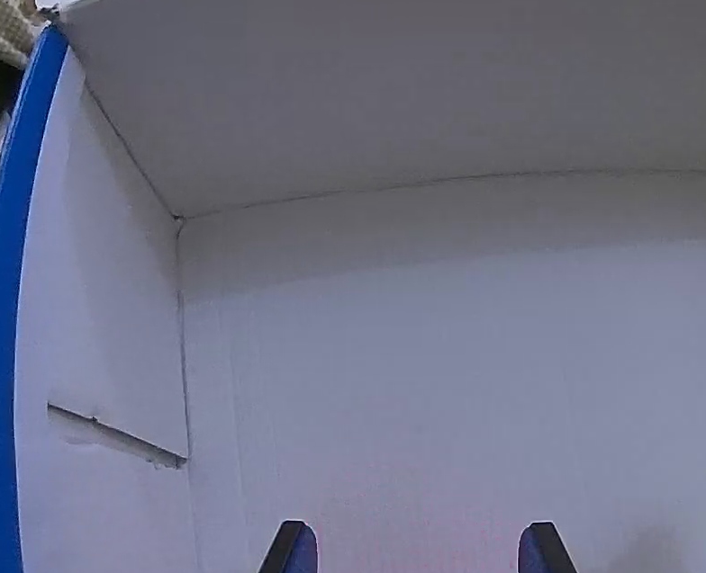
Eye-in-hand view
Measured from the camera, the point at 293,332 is 21.6 cm away.
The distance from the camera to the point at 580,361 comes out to 20.1 cm.
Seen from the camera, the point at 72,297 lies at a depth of 13.4 cm.
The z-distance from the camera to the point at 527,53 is 17.4 cm.
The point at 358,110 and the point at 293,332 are 8.8 cm apart.
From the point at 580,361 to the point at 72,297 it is 17.7 cm.
